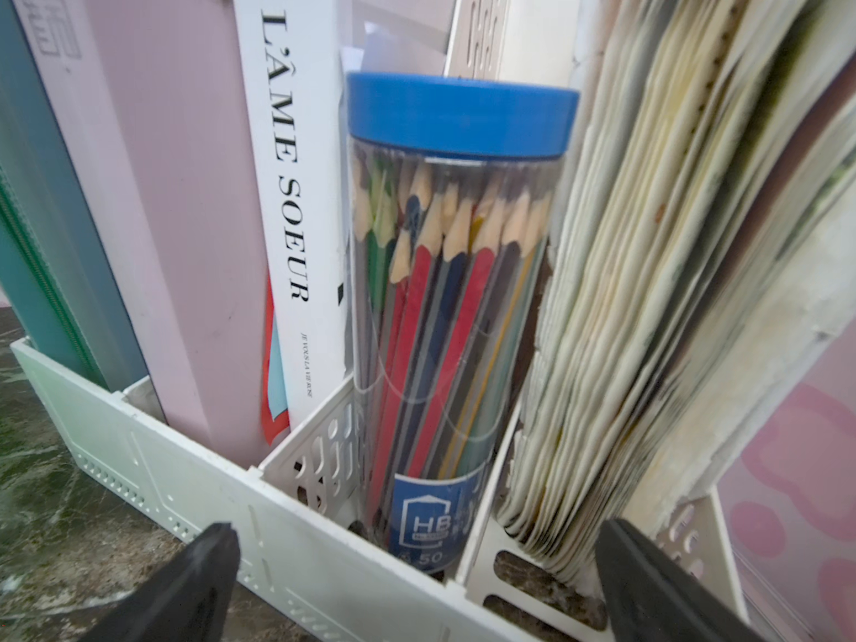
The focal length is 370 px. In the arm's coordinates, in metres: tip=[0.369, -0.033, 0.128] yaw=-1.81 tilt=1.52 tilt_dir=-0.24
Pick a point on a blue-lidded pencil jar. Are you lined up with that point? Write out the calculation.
Blue-lidded pencil jar: at (459, 146)
Going straight down, the gripper lands at: (410, 604)
Offset right in the image: about 0.006 m
Offset up in the image: about 0.040 m
Image right, in the arm's axes = (cos(yaw), sin(yaw)) = (cos(-1.81), sin(-1.81)) = (-0.237, -0.972)
Image up, in the arm's axes = (-sin(yaw), cos(yaw)) = (0.972, -0.237)
Move = offset right * image right + offset up * image up = 0.006 * (-0.237, -0.972) + 0.040 * (0.972, -0.237) = (0.037, -0.015) m
Target = tip + move = (0.369, -0.033) + (0.037, -0.015) = (0.406, -0.048) m
Distance to move = sqrt(0.037^2 + (-0.015)^2) = 0.040 m
Lined up (within 0.02 m)? 0.040 >= 0.02, so no
